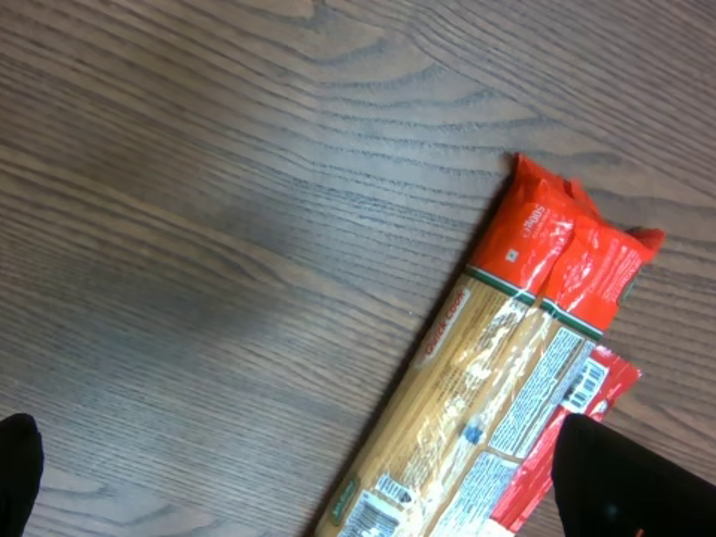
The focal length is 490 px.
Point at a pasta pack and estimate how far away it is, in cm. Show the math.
Position in the image: (531, 305)
Endpoints: (420, 344), (551, 416)
Size in the image = √((551 − 420)² + (416 − 344)²) = 149 px
Physical size ≈ 8.2 cm
Depth = focal length × physical size / size in the image = 490 × 8.2 / 149 = 27.0 cm
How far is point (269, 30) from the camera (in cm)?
24.0
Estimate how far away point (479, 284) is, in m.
0.256
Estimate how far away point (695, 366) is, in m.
0.304
